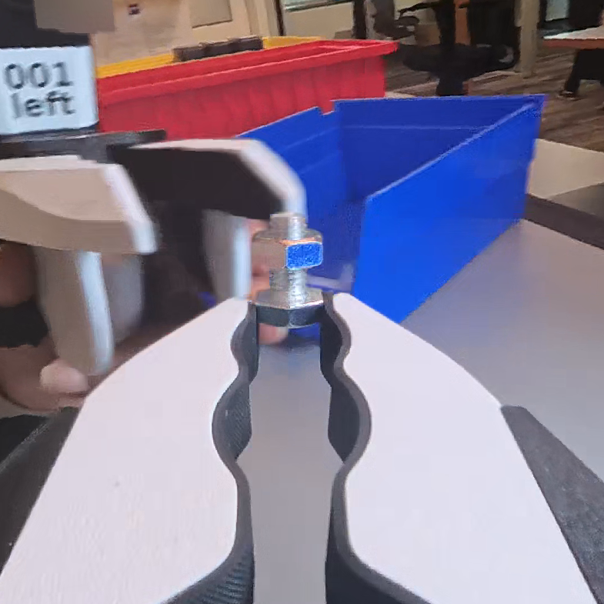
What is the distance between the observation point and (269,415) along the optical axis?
342mm

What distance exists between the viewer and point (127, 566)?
0.069 meters

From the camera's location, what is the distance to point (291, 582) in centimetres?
23.9

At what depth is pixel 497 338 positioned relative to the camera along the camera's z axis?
1.273ft

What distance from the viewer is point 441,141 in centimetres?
59.4
